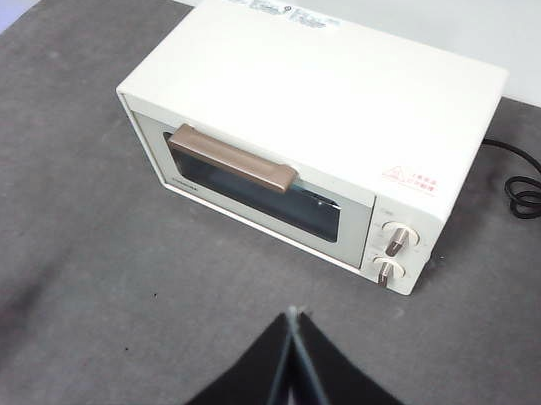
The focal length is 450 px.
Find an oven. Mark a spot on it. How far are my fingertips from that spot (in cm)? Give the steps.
Where the fingertips would meet: at (293, 323), depth ≈ 13.4 cm
Oven: at (316, 138), depth ≈ 42.8 cm
Ahead = object depth − fingertip depth = 42.8 − 13.4 = 29.4 cm
Right of the fingertips ≈ 2.1 cm
Down from the fingertips ≈ -11.9 cm
Distance = √(ahead² + right² + down²) = √(29.4² + 2.1² + (-11.9)²) = 31.8 cm
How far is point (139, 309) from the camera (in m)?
0.565
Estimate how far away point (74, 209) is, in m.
0.641
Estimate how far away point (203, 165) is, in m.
0.522
